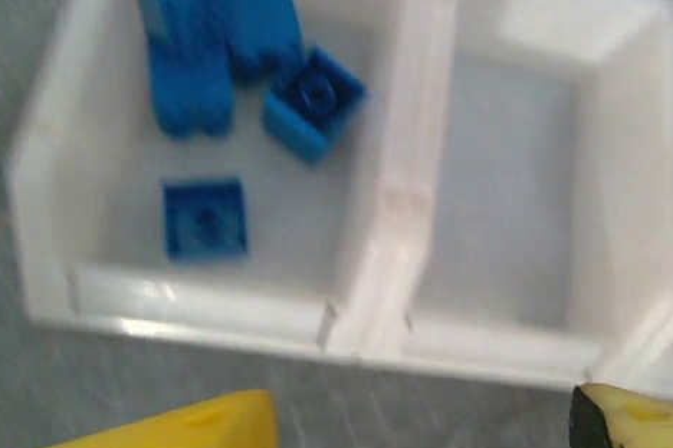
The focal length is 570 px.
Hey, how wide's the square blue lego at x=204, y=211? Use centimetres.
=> 3.1
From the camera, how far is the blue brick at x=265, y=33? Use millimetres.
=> 247
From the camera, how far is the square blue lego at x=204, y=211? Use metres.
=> 0.233
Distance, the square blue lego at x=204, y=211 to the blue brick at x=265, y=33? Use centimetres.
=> 8.2
